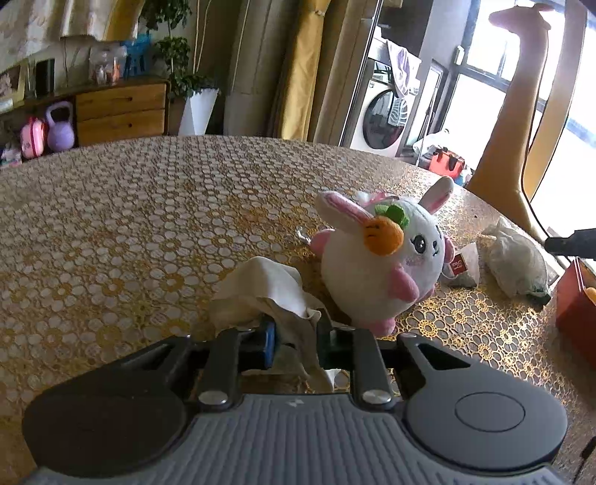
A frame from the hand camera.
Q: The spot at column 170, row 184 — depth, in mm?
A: Somewhere near 311 mm.
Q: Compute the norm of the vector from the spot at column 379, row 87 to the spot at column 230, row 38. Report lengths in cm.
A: My estimate is 97.9 cm.
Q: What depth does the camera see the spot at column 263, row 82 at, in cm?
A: Depth: 137.9 cm.
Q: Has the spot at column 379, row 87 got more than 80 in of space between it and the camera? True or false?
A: False.
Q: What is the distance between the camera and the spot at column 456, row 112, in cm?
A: Somewhere near 219.0 cm.
